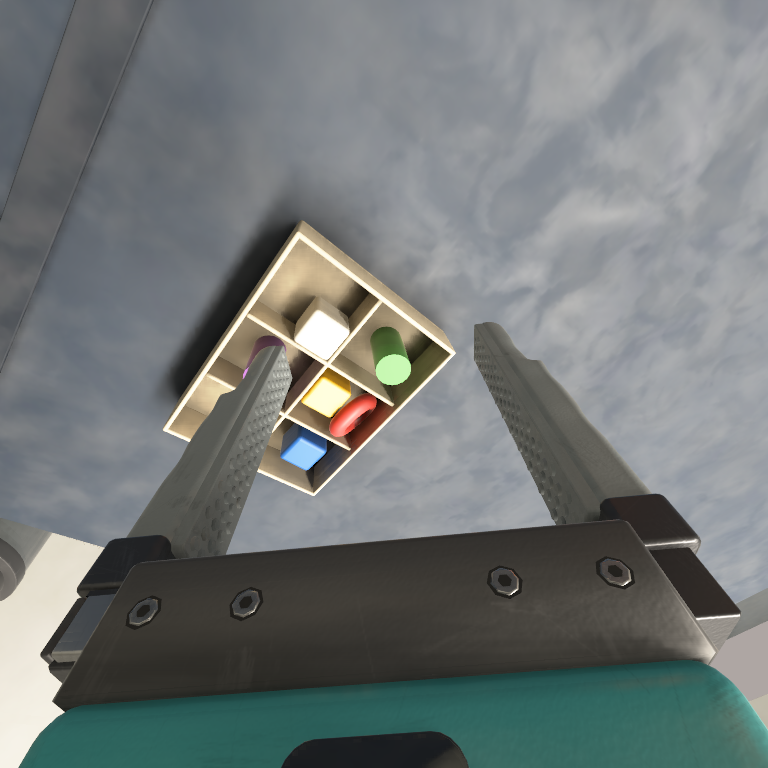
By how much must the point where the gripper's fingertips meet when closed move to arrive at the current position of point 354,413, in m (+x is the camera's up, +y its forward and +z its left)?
(-0.034, 0.094, 0.018)

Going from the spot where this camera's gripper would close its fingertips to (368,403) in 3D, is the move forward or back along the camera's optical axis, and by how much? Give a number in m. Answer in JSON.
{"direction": "forward", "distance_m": 0.100}

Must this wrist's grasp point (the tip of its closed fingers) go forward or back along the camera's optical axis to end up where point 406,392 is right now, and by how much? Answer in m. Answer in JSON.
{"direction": "forward", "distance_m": 0.100}

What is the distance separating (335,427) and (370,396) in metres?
0.033

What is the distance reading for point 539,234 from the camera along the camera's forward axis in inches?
9.62

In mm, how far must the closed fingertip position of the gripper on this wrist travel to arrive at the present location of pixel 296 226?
103

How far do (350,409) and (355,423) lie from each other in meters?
0.032

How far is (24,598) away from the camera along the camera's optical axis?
44.21 inches

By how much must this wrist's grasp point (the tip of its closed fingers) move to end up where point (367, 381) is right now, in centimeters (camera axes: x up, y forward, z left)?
(-1.2, 10.0, 1.0)

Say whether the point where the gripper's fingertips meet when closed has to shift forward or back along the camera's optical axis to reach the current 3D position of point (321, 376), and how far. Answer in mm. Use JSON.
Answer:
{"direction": "forward", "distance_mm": 85}

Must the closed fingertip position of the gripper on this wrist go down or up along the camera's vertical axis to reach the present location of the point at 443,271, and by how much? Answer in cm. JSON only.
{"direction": "up", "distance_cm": 5.9}

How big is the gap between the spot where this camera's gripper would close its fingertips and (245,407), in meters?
0.065

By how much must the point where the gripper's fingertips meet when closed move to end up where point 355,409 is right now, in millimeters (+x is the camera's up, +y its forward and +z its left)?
(-31, 94, 18)

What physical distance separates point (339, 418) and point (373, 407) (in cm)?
3.0

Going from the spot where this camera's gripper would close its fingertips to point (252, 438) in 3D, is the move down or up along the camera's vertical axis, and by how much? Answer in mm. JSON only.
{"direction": "down", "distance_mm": 31}

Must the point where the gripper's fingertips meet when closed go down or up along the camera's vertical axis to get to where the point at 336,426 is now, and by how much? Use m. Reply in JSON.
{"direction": "down", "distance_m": 0.043}

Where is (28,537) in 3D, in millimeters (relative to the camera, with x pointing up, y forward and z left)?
(-189, 473, 437)

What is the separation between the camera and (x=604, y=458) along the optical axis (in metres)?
0.086

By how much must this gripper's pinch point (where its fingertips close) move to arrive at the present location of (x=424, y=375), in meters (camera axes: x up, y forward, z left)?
(-0.008, 0.092, -0.029)

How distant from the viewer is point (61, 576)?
1.214 meters
